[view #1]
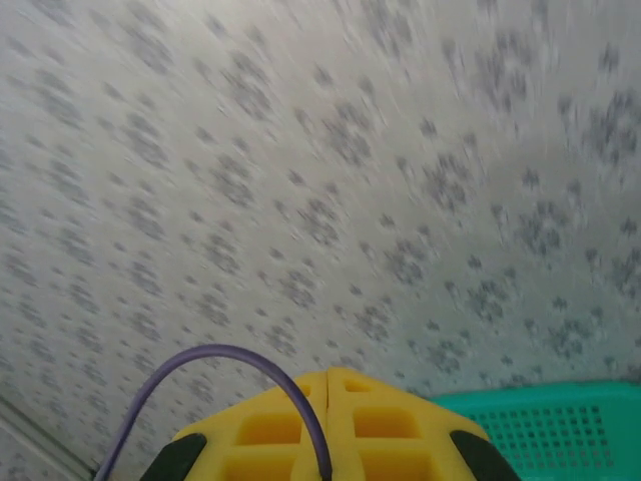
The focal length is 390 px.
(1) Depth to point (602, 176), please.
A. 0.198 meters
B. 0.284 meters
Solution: B
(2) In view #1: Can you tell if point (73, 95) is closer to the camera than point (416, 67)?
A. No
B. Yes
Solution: A
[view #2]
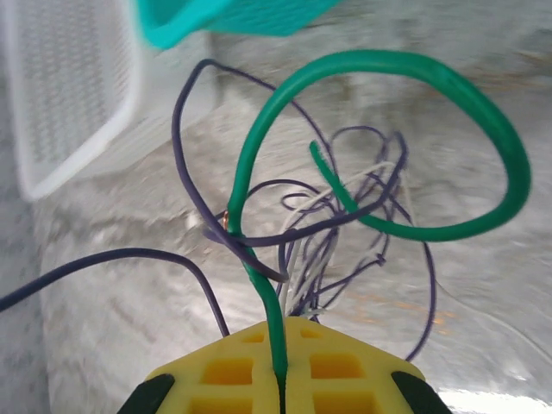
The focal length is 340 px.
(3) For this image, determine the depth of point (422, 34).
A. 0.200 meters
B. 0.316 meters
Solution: A
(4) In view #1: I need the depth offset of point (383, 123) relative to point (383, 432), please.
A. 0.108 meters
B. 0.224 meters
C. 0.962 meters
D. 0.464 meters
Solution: B
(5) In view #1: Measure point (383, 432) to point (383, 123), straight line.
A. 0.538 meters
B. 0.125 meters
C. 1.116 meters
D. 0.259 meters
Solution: D
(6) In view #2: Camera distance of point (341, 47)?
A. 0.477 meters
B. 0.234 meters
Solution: B
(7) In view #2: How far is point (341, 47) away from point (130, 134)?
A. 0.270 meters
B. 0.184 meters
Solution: B
